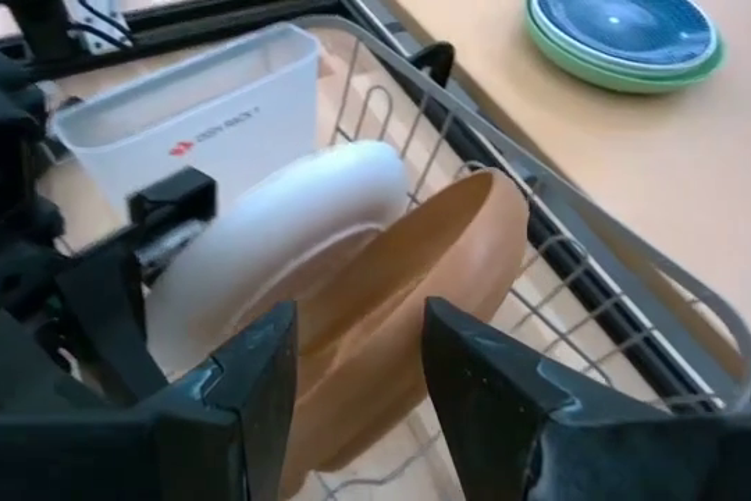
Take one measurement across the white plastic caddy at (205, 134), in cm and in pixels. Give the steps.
True size ≈ 17.7 cm
Edges: (95, 179), (316, 90)
Size in pixels = √((316 - 95)² + (179 - 90)²) = 238 px
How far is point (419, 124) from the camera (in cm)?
51.7
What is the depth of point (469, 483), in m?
0.081
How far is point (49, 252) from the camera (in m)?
0.152
